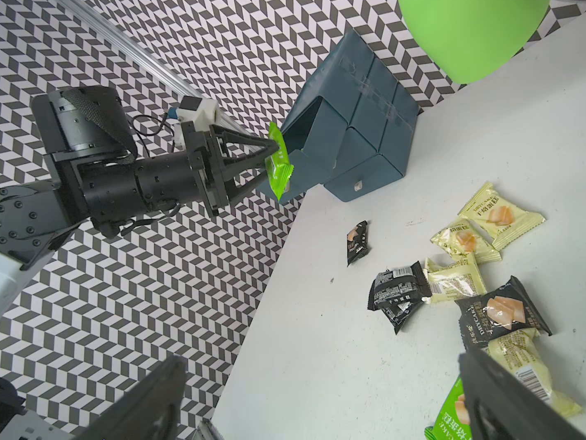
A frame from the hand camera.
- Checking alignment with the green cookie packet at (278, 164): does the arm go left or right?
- left
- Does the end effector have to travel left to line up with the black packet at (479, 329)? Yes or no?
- no
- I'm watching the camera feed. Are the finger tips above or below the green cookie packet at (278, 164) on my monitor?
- below
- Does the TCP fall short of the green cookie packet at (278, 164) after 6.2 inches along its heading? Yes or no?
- yes
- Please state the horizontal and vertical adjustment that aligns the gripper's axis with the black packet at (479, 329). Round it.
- 0.17 meters right, 0.13 meters down
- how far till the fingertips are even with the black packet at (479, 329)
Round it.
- 0.13 meters
